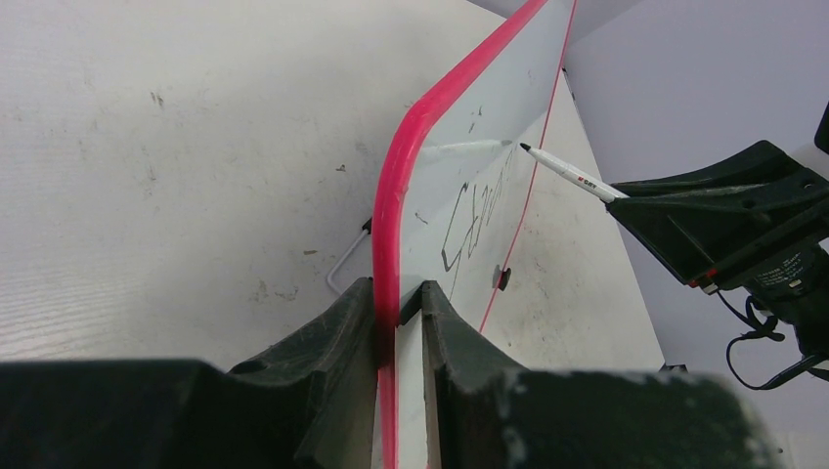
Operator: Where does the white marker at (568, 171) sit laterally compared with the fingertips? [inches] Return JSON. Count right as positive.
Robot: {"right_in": 4}
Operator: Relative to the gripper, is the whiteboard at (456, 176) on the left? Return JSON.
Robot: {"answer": false}
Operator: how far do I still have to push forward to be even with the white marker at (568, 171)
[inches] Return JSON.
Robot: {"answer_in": 5}
